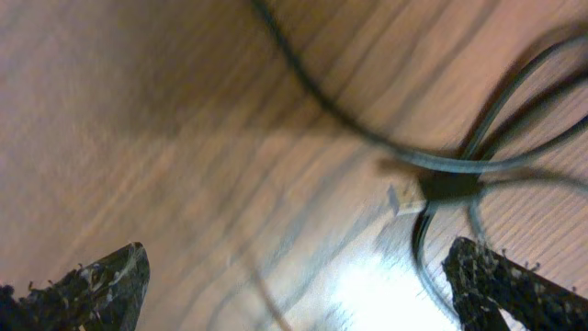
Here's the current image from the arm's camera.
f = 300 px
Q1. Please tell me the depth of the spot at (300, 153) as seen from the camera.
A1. around 14.5 cm

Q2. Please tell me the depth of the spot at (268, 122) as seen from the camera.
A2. around 14.3 cm

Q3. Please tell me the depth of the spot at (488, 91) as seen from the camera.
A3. around 13.7 cm

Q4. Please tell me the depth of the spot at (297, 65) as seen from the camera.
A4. around 13.9 cm

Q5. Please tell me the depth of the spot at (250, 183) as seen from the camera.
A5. around 14.8 cm

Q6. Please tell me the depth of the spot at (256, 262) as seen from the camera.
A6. around 15.3 cm

